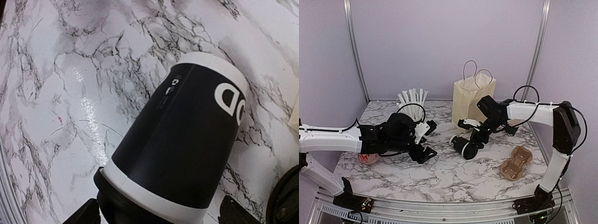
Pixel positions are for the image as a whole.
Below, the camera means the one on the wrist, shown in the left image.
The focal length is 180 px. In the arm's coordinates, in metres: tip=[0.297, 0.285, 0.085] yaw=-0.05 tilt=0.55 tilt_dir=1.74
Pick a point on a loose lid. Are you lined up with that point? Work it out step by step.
Loose lid: pixel (297, 199)
Spot straight below the gripper: (160, 208)
Error right in the image: about 0.147 m
Error up in the image: about -0.035 m (as if seen from straight overhead; perspective puts the point's pixel above the landing spot)
Image right, in the arm's axes = (cos(yaw), sin(yaw)) = (cos(-0.05), sin(-0.05)) = (0.999, -0.050)
Image up, in the arm's axes = (-sin(yaw), cos(yaw)) = (0.050, 0.999)
Move = error right * image right + error up * image up = 0.147 * (0.999, -0.050) + (-0.035) * (0.050, 0.999) = (0.145, -0.042) m
New position = tip + move = (0.297, 0.285) + (0.145, -0.042) = (0.442, 0.243) m
Distance to move = sqrt(0.145^2 + (-0.042)^2) = 0.151 m
Lined up (within 0.02 m)? 0.151 >= 0.02, so no
